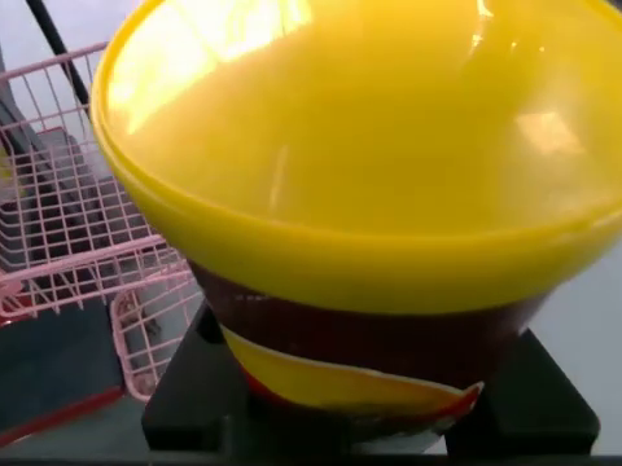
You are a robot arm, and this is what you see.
Guess how far pixel (74, 356) is from the lens. Answer: 96.8 cm.
Give me the depth of pixel (184, 310). Answer: 110.9 cm.
How far into the scene is pixel (22, 34), counting from the camera? Answer: 163.9 cm.
How far back from the lens is pixel (22, 168)? Answer: 62.9 cm.
Is it more than 71 cm from the camera to pixel (610, 350)? Reply YES or NO. Answer: YES.
From this vantage point, how far off is pixel (132, 347)? Answer: 101.5 cm.
Tell me if pixel (39, 184) is nearer to the camera than 80 cm. Reply YES or NO. Answer: YES.
What is the direct line distance between pixel (74, 356) and pixel (39, 184)? Answer: 52.3 cm.
